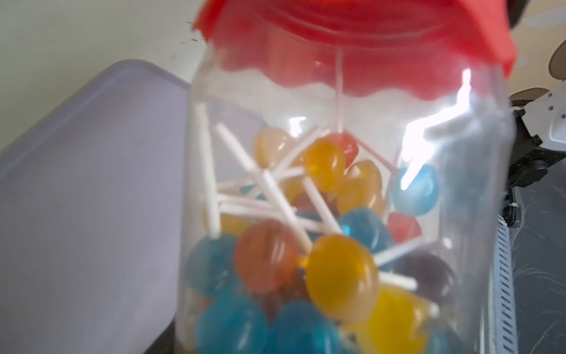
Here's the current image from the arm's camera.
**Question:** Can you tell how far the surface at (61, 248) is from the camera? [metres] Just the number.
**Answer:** 0.273

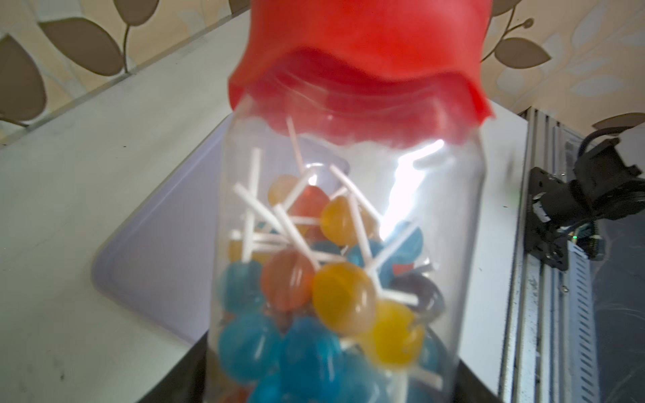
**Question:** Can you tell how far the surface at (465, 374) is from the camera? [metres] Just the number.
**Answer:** 0.064

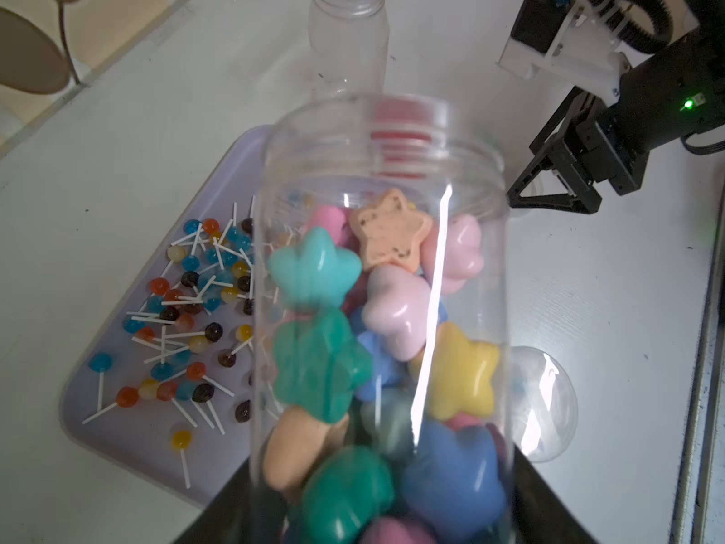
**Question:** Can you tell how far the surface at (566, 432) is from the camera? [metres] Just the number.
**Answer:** 0.258

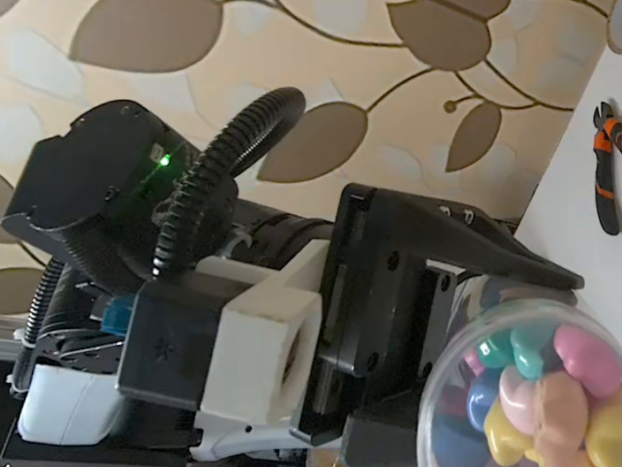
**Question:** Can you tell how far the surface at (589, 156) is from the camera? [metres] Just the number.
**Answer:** 0.615

